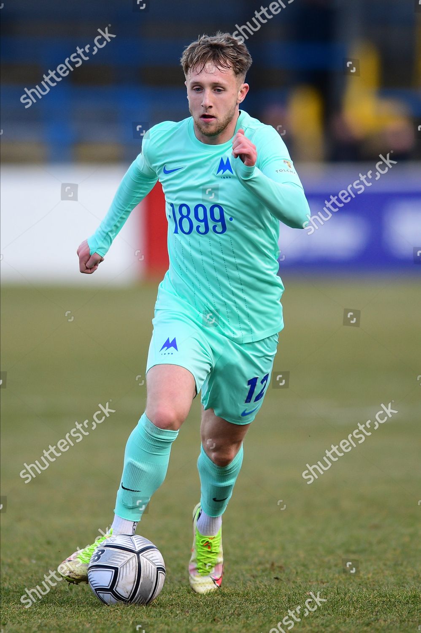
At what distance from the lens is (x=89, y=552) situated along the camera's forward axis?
25.0ft

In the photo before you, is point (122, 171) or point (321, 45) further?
point (321, 45)

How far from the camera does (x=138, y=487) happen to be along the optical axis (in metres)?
7.00

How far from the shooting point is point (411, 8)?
1766 inches

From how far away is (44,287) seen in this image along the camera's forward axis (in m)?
31.9

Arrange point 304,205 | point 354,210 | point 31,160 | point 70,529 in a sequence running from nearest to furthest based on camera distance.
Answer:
1. point 304,205
2. point 70,529
3. point 354,210
4. point 31,160

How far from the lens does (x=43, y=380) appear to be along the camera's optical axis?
18937mm

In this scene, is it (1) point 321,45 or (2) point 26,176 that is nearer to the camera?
(2) point 26,176

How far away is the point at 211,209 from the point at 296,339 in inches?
590

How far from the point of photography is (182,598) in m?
7.43

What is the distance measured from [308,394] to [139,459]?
10.7 metres

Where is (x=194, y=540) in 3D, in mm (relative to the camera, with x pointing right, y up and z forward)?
(-74, -1049, 8336)

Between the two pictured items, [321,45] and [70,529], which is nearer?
[70,529]

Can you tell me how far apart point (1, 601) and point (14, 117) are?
33480 mm

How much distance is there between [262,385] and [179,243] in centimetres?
74

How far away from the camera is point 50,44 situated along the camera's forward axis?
44.8 metres

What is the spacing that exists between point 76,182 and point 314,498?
21844 mm

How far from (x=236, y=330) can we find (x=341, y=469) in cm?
570

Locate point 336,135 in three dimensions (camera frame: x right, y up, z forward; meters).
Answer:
(2.52, 3.61, 35.53)

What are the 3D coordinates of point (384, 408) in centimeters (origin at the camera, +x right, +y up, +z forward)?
(158, -83, 1616)

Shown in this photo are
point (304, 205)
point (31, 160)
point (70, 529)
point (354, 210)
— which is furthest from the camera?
point (31, 160)

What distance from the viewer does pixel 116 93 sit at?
4137 centimetres

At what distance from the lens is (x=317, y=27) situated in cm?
4194
